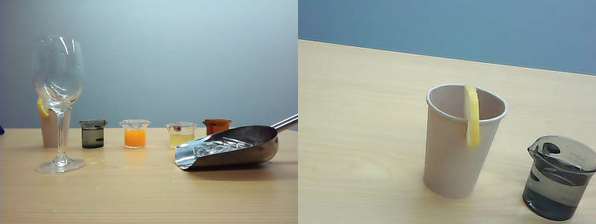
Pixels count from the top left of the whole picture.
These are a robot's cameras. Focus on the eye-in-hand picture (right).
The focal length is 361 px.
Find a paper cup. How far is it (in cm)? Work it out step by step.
Location: (457, 142)
Endpoints: (426, 140), (491, 142)
Size in the image = √((491 - 426)² + (142 - 140)²) = 65 px
Actual size ≈ 5.8 cm
Depth = focal length · actual size / size in the image = 361 · 5.8 / 65 = 32.2 cm
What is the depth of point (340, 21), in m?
0.687
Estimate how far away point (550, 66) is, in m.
0.719
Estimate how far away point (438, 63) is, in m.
0.680
